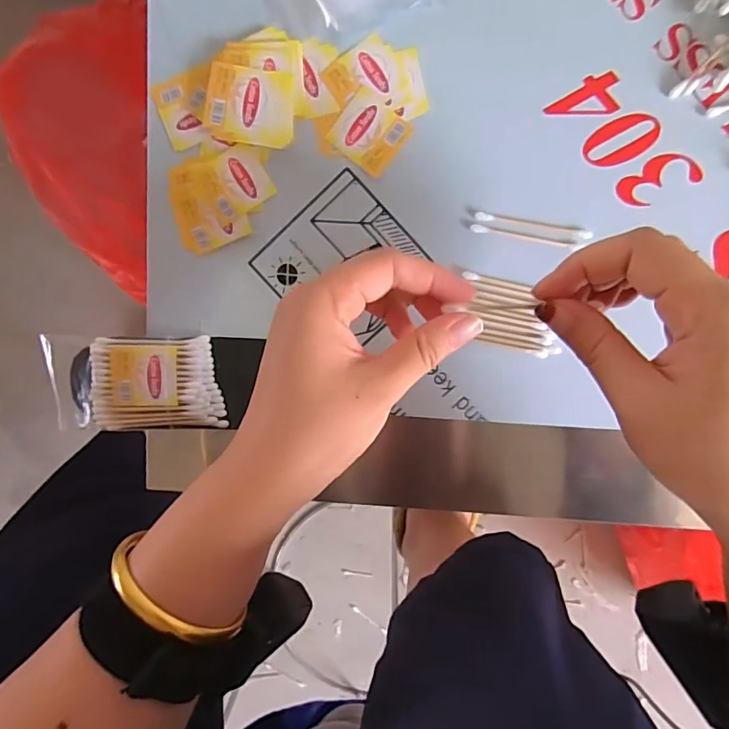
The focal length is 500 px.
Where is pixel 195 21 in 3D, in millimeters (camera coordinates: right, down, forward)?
(-109, -222, 325)

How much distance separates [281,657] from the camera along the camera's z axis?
2.730 feet

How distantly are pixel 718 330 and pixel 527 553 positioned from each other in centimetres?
13.8

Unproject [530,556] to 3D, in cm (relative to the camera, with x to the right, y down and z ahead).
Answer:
(8.5, 9.8, 25.6)

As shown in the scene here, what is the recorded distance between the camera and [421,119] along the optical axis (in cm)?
31.7

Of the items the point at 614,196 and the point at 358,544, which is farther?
the point at 358,544

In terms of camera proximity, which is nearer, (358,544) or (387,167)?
(387,167)

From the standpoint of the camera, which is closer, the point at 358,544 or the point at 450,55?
the point at 450,55

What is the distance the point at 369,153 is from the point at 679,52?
0.195 metres

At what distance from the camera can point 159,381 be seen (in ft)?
1.080

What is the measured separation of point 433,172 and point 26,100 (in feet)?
1.663

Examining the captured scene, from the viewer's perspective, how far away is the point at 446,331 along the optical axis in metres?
0.228

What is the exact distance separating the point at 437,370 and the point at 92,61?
1.766 feet

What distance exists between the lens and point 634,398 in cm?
20.5

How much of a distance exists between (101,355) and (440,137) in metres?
0.258

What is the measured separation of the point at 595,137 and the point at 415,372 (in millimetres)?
205

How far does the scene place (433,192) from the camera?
321 mm

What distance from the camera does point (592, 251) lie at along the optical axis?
0.210m

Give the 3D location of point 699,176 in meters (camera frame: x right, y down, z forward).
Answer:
(0.204, -0.115, 0.307)

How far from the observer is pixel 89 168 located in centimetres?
58.2

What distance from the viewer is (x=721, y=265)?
1.031ft
